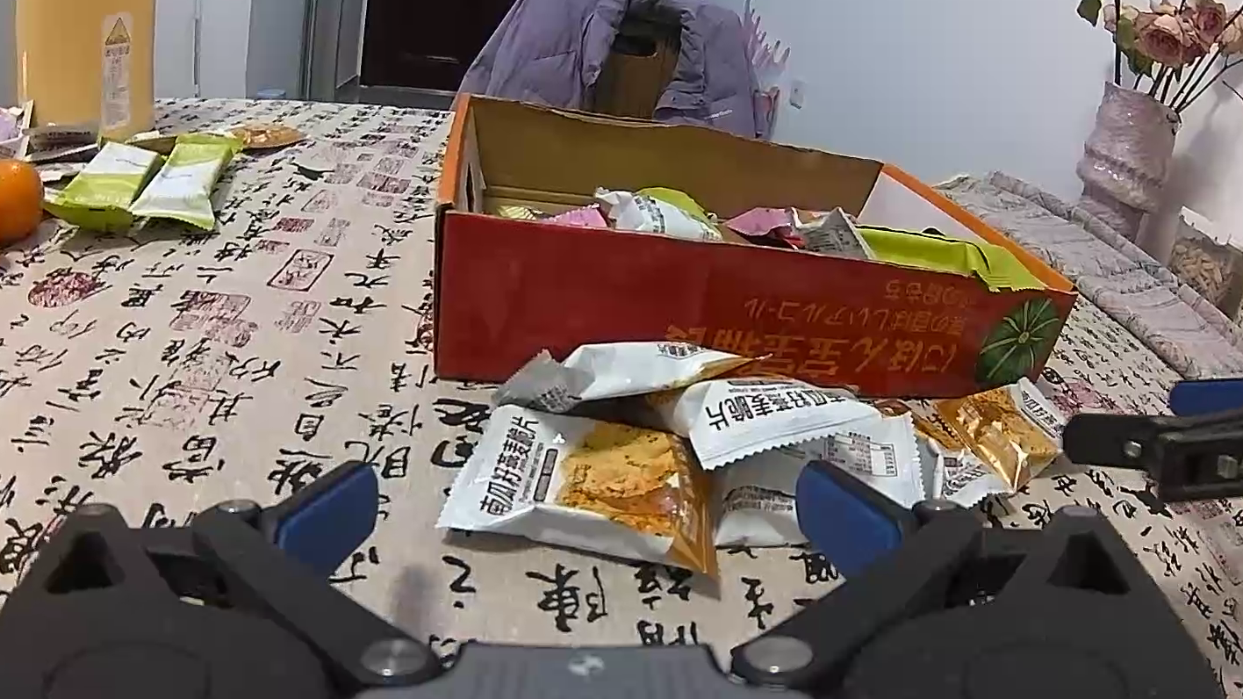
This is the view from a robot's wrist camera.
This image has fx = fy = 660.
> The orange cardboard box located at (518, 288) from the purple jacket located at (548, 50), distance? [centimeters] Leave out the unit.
105.1
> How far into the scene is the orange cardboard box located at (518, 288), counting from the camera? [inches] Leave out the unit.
9.3
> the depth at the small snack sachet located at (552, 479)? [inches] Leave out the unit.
7.9
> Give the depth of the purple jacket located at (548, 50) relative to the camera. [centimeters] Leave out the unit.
117.3
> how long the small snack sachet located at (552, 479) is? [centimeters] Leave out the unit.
7.8
